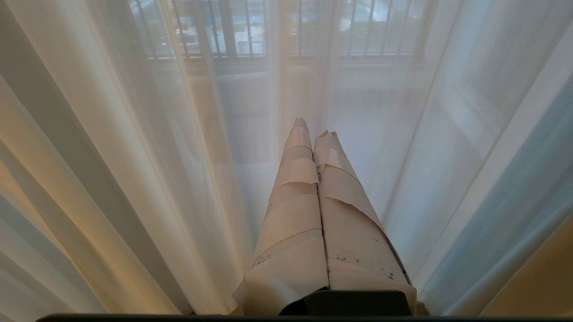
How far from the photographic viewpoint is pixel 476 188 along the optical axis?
699 millimetres

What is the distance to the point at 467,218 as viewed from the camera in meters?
0.75

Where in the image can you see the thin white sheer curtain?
[148, 147]
